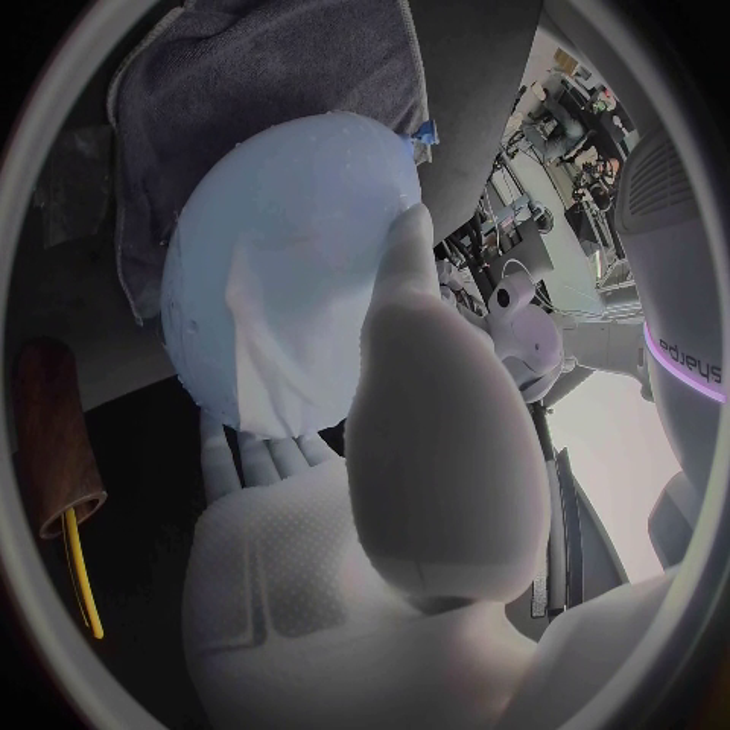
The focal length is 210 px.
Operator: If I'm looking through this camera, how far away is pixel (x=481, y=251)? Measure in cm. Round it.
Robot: In this image, the depth of pixel (x=481, y=251) is roughly 65 cm.
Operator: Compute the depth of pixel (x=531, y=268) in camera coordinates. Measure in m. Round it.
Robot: From where the picture was taken, pixel (x=531, y=268) is about 1.00 m away.
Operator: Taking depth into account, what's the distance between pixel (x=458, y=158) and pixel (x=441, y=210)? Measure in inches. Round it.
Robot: Pixel (x=458, y=158) and pixel (x=441, y=210) are 6 in apart.
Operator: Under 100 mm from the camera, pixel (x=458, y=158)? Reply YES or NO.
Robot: NO
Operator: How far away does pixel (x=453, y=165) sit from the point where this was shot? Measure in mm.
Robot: In camera coordinates, pixel (x=453, y=165) has a depth of 251 mm.
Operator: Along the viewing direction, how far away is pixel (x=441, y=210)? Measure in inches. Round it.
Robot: Seen from the camera, pixel (x=441, y=210) lies at a depth of 15 in.
